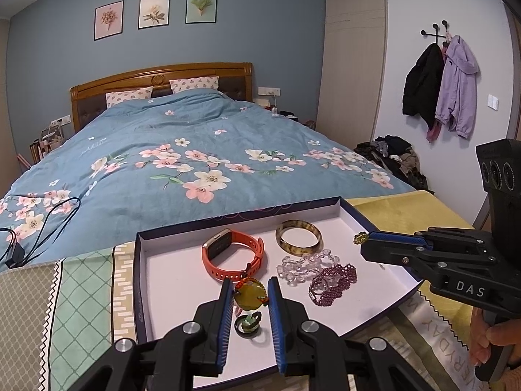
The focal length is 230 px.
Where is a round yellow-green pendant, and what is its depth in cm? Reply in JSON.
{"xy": [249, 298], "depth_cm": 12.1}
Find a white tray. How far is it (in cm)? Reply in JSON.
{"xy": [138, 280], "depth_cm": 19.9}
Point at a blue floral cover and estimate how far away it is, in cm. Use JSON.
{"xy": [181, 167], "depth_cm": 57.5}
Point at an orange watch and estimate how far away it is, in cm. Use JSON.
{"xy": [232, 256], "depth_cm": 26.3}
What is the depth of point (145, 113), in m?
1.34
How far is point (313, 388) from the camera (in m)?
0.05
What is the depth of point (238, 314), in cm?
20.0
